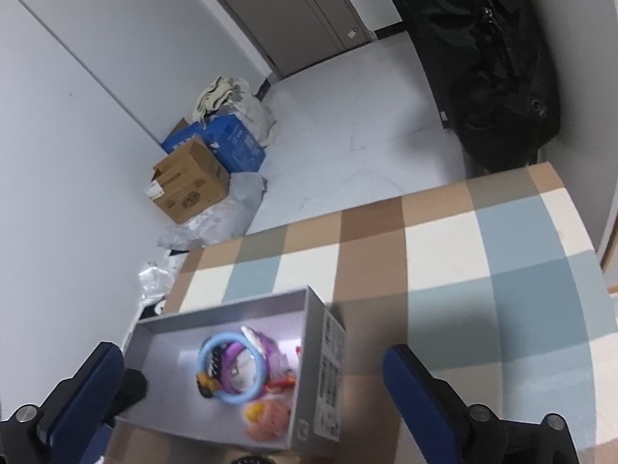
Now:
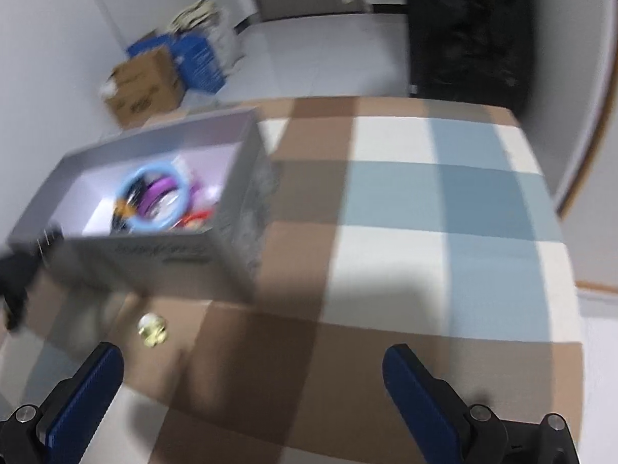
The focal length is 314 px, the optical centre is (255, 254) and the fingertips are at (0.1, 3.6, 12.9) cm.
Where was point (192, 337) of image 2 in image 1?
out of view
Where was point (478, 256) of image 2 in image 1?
[536, 379]
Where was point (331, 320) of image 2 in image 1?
out of view
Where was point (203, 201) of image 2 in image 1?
[278, 370]
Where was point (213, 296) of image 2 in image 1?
[302, 456]
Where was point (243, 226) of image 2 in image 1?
[320, 411]
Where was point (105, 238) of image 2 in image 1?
[204, 440]
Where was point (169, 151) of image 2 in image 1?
[235, 320]
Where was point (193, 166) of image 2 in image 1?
[262, 332]
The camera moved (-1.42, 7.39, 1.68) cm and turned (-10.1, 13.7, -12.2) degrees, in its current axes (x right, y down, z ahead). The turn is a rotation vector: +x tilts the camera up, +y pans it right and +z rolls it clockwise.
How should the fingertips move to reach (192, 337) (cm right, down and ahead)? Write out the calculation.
In image 1: out of view, so can't triangulate
Estimated depth ≈ 16.6 cm
Right of the camera ≈ -3.5 cm
Down from the camera ≈ 4.6 cm
From the fingertips = (right, down, depth) − fingertips = (-3.5, 4.6, 16.6) − (0.1, 3.6, 12.9) = (-3.6, 1.0, 3.7) cm
Between the fingers? no
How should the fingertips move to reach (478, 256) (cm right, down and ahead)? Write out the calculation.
In image 1: (536, 379)
Lens distortion: too large to triangulate
Estimated depth ≈ 14.0 cm
Right of the camera ≈ 12.2 cm
Down from the camera ≈ 0.1 cm
From the fingertips = (right, down, depth) − fingertips = (12.2, 0.1, 14.0) − (0.1, 3.6, 12.9) = (12.1, -3.5, 1.1) cm
Between the fingers? no
